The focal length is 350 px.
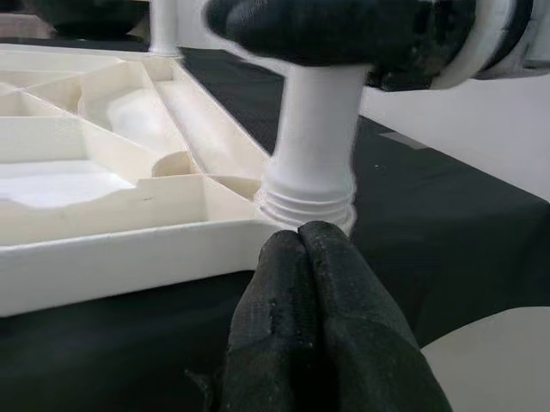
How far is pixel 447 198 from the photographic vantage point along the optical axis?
34.5 cm

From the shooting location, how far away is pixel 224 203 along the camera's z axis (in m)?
0.202

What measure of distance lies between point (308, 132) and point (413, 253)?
0.501ft

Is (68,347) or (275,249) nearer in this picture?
(275,249)

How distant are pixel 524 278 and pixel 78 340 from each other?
0.399m

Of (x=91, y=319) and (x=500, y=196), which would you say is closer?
(x=91, y=319)

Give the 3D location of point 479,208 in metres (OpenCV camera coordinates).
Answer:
(0.195, 0.001, 0.335)

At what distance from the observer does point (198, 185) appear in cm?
20.3

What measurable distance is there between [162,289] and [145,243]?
34mm

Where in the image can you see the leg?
[313,146]

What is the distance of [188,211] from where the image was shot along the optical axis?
0.675ft

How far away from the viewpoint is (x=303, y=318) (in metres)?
0.061

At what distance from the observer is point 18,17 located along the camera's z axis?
1.028 m

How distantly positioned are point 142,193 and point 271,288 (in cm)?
14.7

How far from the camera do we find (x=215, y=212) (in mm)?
207

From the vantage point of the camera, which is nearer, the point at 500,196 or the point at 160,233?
the point at 160,233

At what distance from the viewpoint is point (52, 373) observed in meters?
0.147

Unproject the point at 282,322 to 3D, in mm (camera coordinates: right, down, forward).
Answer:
(1, 20, 60)
